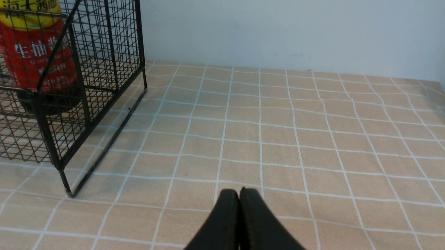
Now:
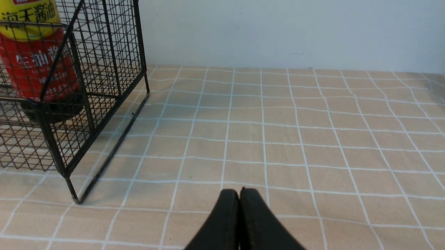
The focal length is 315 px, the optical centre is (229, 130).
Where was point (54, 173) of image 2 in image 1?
[47, 165]
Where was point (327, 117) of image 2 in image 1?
[324, 120]
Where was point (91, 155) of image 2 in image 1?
[86, 148]
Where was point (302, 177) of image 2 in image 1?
[298, 179]
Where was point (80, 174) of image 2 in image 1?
[74, 167]
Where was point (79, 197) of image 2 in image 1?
[72, 190]
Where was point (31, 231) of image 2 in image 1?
[22, 223]
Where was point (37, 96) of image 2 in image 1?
[34, 87]
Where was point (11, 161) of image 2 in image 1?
[5, 152]
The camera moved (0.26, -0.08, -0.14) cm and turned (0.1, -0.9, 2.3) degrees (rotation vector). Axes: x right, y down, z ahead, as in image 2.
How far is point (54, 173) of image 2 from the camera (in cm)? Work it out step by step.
In image 1: (47, 165)
Lens distortion: small
With the camera's turn undone = (47, 165) rotated by (-0.1, 0.9, -2.3) degrees = (55, 172)
Shift in x = 55 - 54 = 1 px, too small to triangulate
Estimated depth ≈ 35.1 cm
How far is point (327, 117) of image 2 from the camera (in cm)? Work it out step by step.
In image 1: (324, 120)
Lens distortion: small
With the camera's turn undone = (324, 120) rotated by (-0.1, 0.9, -2.3) degrees = (329, 117)
Shift in x = 329 - 327 = 2 px, too small to triangulate
Estimated depth ≈ 45.4 cm
